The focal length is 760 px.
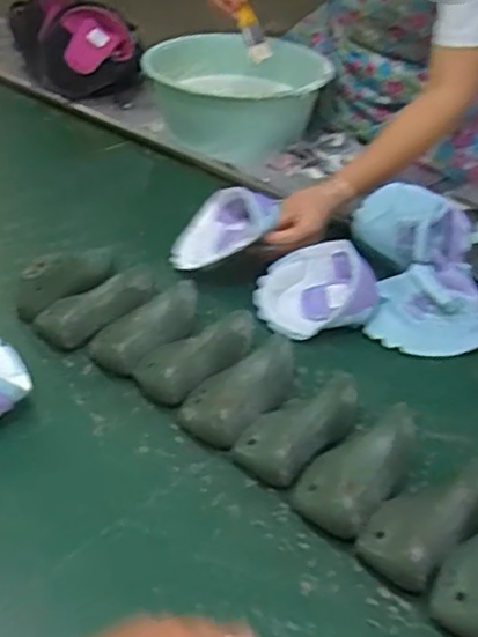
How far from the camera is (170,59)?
129.8cm

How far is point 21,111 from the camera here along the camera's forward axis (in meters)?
1.42

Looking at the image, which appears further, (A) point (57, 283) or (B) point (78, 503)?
(A) point (57, 283)

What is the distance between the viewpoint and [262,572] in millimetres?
631

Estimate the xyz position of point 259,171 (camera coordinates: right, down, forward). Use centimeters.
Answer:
(3.4, -24.0, 123.2)

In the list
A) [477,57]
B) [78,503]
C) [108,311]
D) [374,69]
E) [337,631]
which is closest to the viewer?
[337,631]

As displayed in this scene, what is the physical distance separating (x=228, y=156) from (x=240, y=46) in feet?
0.73

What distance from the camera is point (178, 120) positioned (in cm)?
126.2

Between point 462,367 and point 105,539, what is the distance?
17.33 inches

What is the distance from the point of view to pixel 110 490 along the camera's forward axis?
68.6 centimetres

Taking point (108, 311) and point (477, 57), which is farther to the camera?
point (477, 57)

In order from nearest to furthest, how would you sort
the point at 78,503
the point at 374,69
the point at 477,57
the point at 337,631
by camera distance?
the point at 337,631 < the point at 78,503 < the point at 477,57 < the point at 374,69

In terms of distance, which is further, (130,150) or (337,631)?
(130,150)

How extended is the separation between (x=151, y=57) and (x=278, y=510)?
0.86 meters

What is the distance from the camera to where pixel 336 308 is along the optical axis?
0.90 metres

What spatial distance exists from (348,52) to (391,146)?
0.33 metres

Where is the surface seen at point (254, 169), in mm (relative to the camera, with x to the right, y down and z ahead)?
(24, -244, 1228)

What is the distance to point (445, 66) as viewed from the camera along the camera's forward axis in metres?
1.02

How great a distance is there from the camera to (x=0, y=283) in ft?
3.24

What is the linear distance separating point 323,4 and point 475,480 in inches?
38.82

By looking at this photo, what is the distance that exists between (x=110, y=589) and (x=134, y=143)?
34.08 inches

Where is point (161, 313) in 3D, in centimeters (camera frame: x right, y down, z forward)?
(-8.7, -0.6, 84.7)

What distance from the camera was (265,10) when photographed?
1.36 m
